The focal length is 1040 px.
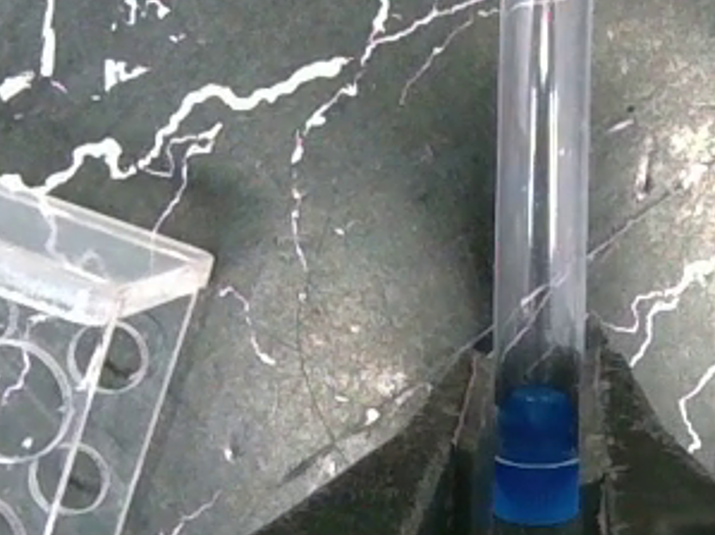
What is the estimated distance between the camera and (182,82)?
0.157 meters

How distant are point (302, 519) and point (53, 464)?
0.089 m

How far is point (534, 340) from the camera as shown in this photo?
0.463 feet

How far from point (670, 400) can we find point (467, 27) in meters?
0.062

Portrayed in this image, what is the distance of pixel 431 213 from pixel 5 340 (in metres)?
0.065

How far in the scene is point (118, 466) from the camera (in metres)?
0.166

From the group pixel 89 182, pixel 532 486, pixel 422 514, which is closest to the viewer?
pixel 422 514

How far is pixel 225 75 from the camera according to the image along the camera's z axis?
6.12 inches

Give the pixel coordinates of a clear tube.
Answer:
(546, 149)

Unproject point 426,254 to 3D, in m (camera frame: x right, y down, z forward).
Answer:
(0.011, -0.002, 0.152)

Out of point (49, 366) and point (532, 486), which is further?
point (49, 366)

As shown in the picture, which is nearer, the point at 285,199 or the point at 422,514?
the point at 422,514

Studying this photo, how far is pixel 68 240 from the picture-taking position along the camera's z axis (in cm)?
16.0

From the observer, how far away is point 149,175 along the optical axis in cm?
15.9

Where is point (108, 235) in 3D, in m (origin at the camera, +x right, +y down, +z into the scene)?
(-0.034, -0.005, 0.158)

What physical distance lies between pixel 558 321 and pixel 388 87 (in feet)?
0.136

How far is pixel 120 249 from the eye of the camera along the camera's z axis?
157 mm

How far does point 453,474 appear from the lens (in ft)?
0.319
